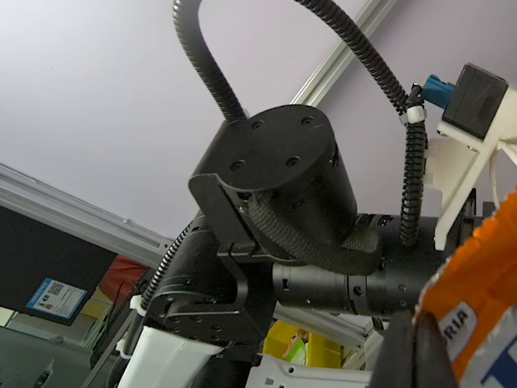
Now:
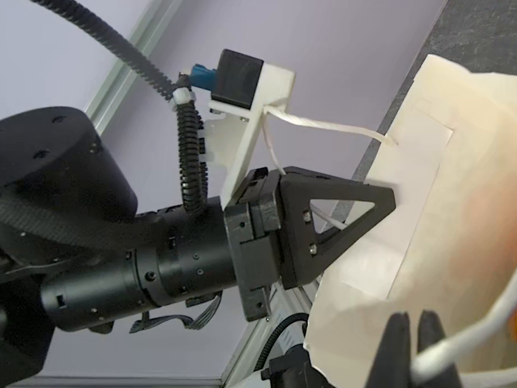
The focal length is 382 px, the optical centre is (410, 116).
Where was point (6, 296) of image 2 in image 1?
moved
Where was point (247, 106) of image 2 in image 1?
moved
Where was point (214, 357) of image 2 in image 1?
hidden
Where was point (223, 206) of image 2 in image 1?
moved
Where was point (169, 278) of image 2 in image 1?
moved
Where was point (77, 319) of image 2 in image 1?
moved
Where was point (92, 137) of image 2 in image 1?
moved
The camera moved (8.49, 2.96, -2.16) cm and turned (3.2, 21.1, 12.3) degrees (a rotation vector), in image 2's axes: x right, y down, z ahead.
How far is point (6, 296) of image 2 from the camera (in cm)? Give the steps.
In image 1: it moved, so can't triangulate
Depth ≈ 20.4 cm
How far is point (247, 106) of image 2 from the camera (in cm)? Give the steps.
In image 1: it moved, so can't triangulate
Depth ≈ 22.7 cm
